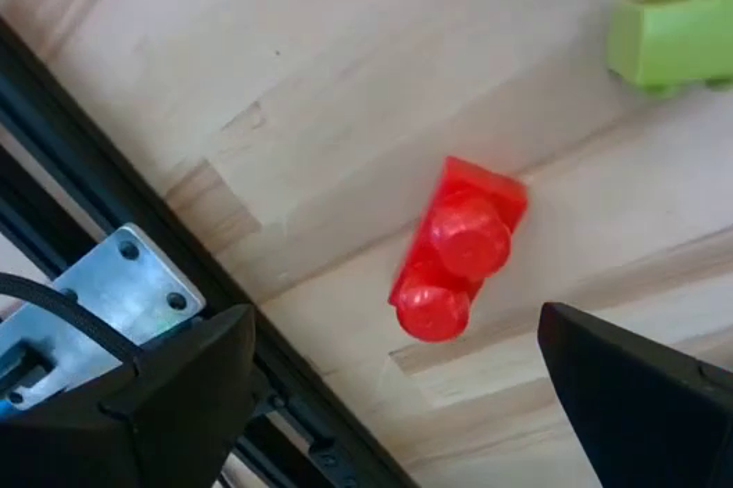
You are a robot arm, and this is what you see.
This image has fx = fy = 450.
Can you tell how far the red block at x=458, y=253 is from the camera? 14.5cm
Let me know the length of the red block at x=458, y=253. 6.6cm
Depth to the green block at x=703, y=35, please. 10.8cm
